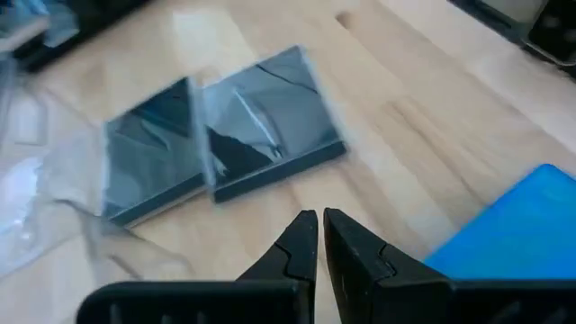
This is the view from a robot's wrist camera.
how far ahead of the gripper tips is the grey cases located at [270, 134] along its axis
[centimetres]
16.6 cm along the approach axis.

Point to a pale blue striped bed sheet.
I don't see any pale blue striped bed sheet in this image.

